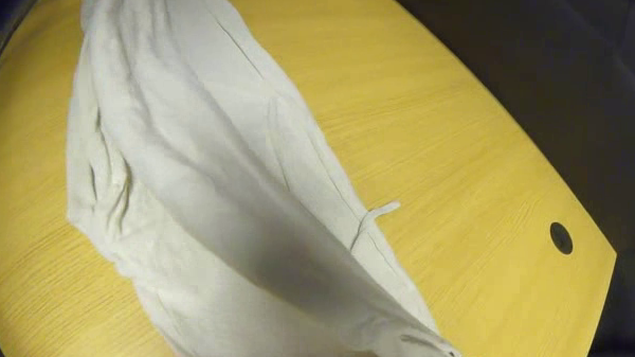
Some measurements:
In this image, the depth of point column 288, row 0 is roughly 53.0 centimetres.
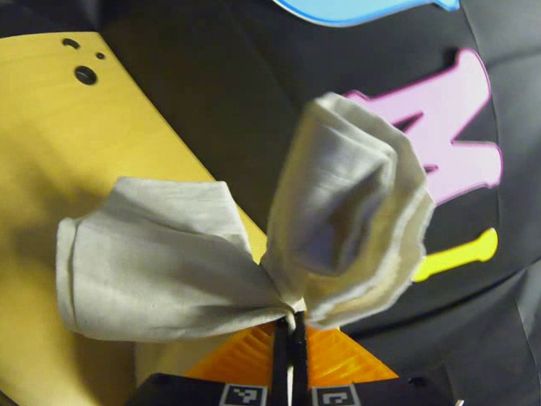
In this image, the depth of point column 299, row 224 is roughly 11.9 centimetres.
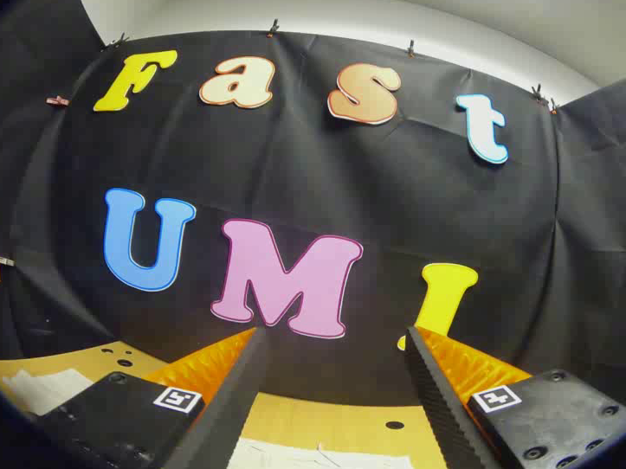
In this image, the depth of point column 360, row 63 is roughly 73.5 centimetres.
